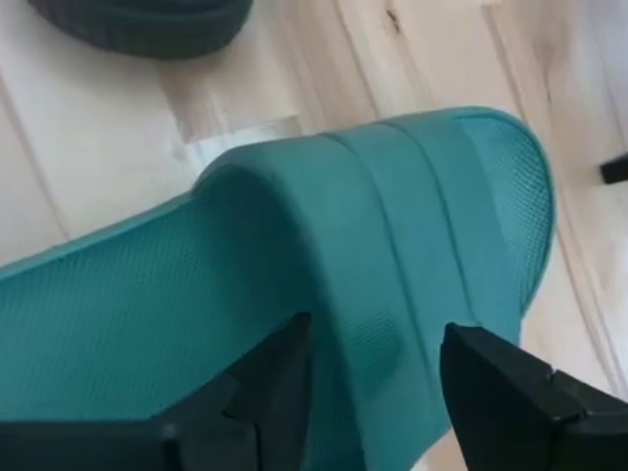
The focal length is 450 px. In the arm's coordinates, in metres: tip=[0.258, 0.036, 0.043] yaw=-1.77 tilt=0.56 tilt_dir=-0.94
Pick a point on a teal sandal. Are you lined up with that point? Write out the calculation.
Teal sandal: pixel (347, 263)
Spot straight below the gripper: (377, 326)
Error right in the picture ≈ -0.010 m
Error up in the picture ≈ 0.015 m
Picture right, in the arm's axes = (cos(yaw), sin(yaw)) = (cos(-1.77), sin(-1.77)) = (-0.198, -0.980)
Picture up, in the arm's axes = (-sin(yaw), cos(yaw)) = (0.980, -0.198)
Move = error right × picture right + error up × picture up = -0.010 × (-0.198, -0.980) + 0.015 × (0.980, -0.198) = (0.017, 0.007) m
Goal = tip + move = (0.258, 0.036) + (0.017, 0.007) = (0.275, 0.043) m
Length of the move = √(0.017² + 0.007²) = 0.018 m
Lined up (within 0.02 m)? 0.018 < 0.02, so yes
